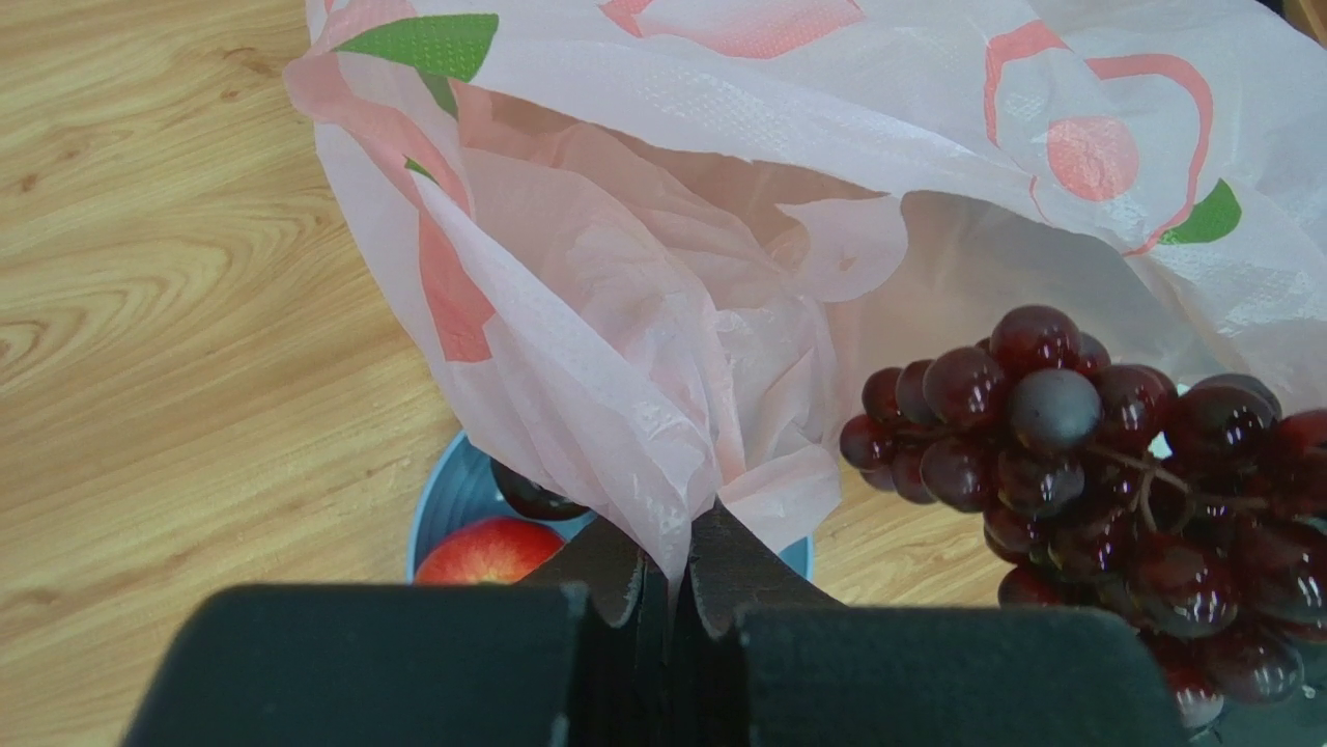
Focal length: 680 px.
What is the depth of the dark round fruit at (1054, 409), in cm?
15.6
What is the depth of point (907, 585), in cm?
39.0
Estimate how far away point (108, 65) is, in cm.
32.0
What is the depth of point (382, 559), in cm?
33.4
